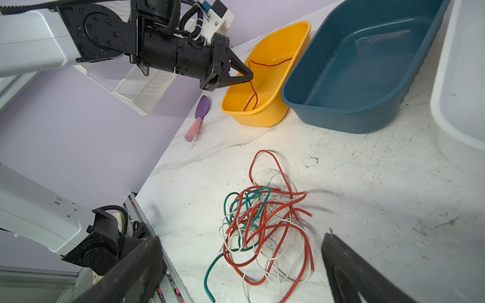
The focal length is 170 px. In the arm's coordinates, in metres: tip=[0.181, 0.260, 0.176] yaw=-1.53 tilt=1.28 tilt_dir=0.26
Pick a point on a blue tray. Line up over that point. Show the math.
Blue tray: pixel (346, 87)
Spot straight below the gripper: (325, 277)
Error right in the picture ≈ 0.121 m
Error up in the picture ≈ 0.241 m
Picture right, in the arm's axes = (cos(yaw), sin(yaw)) = (cos(-1.53), sin(-1.53)) = (0.041, -0.999)
Picture up, in the arm's axes = (-sin(yaw), cos(yaw)) = (0.999, 0.041)
Move = error right × picture right + error up × picture up = 0.121 × (0.041, -0.999) + 0.241 × (0.999, 0.041) = (0.246, -0.111) m
New position = tip + move = (0.181, 0.260) + (0.246, -0.111) = (0.427, 0.149) m
Distance to move = √(0.246² + (-0.111)²) = 0.270 m
Already lined up (within 0.02 m)? 0.270 ≥ 0.02, so no
